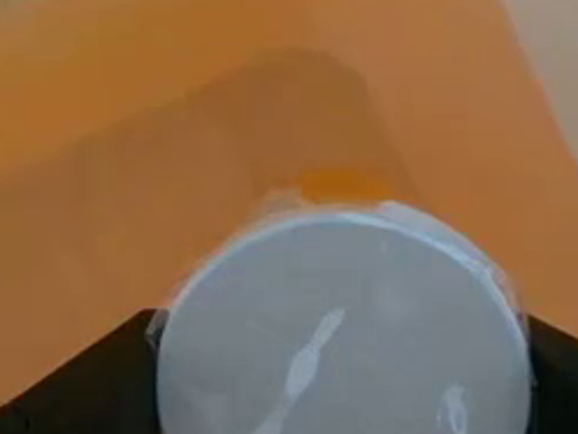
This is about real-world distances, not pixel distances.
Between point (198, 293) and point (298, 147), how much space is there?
9.8cm

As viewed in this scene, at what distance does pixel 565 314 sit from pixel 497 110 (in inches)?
2.04

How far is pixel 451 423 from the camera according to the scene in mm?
87

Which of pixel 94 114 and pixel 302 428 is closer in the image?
pixel 302 428

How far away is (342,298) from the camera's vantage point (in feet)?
0.286

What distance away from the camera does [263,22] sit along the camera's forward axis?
0.184 meters

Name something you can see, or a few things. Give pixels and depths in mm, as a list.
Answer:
- medicine bottle [342,377]: 87 mm

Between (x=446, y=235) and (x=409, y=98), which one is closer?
(x=446, y=235)

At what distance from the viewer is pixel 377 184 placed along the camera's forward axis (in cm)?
18.3

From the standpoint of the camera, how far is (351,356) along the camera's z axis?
87mm

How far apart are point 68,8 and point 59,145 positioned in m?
0.034

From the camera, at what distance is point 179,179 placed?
0.594 feet

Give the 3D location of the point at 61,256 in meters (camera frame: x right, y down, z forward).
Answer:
(-0.055, 0.009, 0.178)

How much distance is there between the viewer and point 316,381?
8.8 centimetres

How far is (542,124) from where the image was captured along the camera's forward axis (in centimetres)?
18.7

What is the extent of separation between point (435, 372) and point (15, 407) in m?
0.046

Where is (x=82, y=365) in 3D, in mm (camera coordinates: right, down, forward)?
(-23, 17, 84)
